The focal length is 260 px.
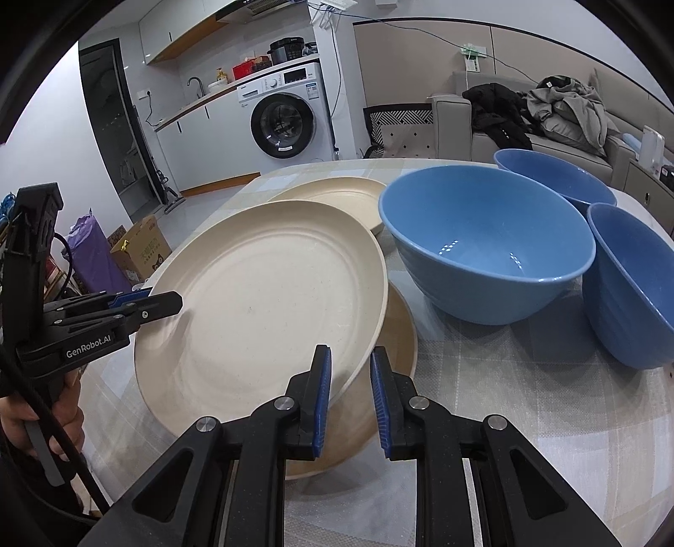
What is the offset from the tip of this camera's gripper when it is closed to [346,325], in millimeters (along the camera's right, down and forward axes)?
(-3, -14, 39)

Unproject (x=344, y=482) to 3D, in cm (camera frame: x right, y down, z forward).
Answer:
(-0.3, 13.0, 14.0)

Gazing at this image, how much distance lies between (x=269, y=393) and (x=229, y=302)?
0.281ft

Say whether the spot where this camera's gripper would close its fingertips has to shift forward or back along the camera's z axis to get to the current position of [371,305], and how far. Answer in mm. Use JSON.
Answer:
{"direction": "forward", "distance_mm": 27}

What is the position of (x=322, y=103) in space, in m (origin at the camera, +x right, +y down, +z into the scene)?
(-0.174, -1.278, 1.409)

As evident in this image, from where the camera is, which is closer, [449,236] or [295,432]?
[295,432]

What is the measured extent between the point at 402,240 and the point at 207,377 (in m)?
0.17

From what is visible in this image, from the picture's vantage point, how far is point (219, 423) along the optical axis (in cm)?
6.6

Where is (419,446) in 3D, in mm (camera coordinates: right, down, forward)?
(21, 45, 63)

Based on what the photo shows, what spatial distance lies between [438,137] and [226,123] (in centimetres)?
169.9

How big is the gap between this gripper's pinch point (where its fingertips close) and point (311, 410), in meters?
0.05

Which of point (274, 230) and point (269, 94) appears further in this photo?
point (269, 94)

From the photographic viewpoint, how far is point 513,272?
0.705 ft

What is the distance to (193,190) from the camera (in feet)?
7.53

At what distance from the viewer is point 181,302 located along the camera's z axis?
0.19m

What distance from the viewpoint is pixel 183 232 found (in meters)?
1.68

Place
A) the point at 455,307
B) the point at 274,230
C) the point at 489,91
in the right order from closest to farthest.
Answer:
the point at 455,307 → the point at 274,230 → the point at 489,91

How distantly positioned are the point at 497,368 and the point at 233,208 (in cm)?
50.6

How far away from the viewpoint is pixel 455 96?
112.1 centimetres

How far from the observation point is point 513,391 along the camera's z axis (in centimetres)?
16.1

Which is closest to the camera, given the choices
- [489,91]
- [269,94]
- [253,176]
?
[489,91]

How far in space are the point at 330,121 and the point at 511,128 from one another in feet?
3.92

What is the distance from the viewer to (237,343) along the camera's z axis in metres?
0.17

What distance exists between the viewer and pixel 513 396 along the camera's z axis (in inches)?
6.22

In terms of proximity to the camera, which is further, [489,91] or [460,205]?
[489,91]

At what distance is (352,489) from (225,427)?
11.9cm

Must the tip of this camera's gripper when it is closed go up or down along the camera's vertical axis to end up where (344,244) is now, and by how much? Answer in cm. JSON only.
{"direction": "up", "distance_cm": 7.2}
